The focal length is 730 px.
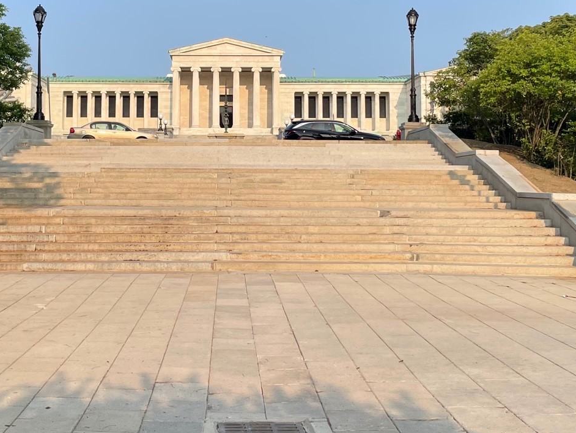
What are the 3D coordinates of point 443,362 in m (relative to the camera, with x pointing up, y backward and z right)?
(-1.25, -6.70, 1.34)

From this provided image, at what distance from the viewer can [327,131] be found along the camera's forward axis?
1487 inches

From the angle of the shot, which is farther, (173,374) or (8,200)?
(8,200)

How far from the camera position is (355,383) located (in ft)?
19.8

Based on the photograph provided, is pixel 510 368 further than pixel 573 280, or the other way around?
pixel 573 280

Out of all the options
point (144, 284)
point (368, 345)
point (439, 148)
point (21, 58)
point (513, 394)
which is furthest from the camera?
point (21, 58)

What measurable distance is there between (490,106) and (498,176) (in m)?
9.01

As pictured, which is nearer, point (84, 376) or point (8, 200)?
point (84, 376)

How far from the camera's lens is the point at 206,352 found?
22.6 feet

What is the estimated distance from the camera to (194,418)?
5.08 metres

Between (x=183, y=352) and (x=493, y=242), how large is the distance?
855 cm

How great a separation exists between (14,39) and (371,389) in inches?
998

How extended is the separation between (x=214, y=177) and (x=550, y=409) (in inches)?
510

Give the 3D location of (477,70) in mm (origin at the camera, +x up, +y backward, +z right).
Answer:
(6114, -30469, 7867)

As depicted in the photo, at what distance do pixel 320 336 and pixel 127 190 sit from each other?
32.0 ft

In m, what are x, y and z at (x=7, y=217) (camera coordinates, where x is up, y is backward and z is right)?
(-0.01, -14.06, -5.53)

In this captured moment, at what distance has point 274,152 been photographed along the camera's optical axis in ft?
72.1

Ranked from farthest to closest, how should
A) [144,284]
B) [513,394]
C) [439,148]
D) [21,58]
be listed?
1. [21,58]
2. [439,148]
3. [144,284]
4. [513,394]

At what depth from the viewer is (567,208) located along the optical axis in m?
14.4

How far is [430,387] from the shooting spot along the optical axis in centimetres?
597

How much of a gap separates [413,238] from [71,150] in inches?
455

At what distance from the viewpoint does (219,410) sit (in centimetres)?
528

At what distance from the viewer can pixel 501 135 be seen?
2803cm
